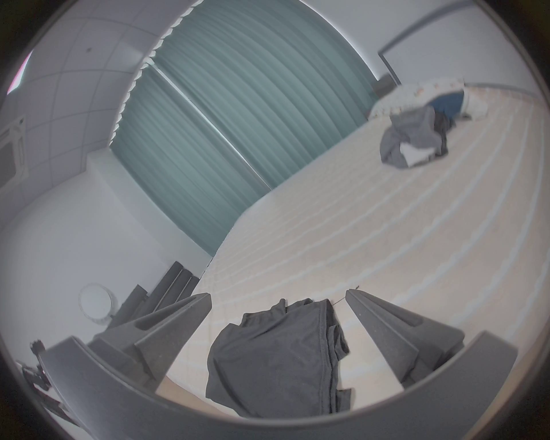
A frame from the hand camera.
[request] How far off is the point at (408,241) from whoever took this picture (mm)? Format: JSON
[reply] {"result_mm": 215}
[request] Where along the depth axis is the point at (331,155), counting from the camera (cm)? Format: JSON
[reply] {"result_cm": 97}
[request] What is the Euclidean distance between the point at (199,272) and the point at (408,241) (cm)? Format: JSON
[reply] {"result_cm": 255}
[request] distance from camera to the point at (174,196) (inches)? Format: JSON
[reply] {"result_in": 76}
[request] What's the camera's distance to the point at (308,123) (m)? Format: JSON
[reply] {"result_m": 1.32}
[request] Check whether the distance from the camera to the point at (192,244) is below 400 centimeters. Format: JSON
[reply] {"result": true}
